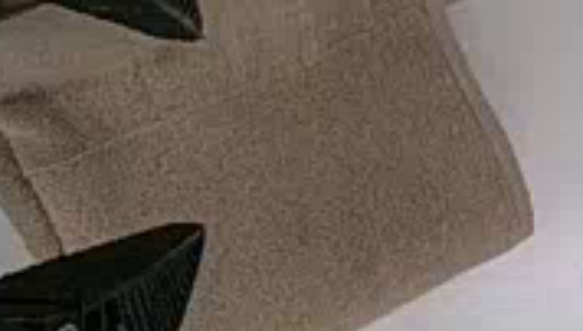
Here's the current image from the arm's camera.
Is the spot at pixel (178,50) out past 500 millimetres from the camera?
nope
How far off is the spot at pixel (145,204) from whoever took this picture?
~282 millimetres
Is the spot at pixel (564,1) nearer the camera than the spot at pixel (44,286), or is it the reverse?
the spot at pixel (44,286)
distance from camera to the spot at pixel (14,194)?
~280 millimetres
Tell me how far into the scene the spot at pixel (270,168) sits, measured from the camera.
~290 millimetres
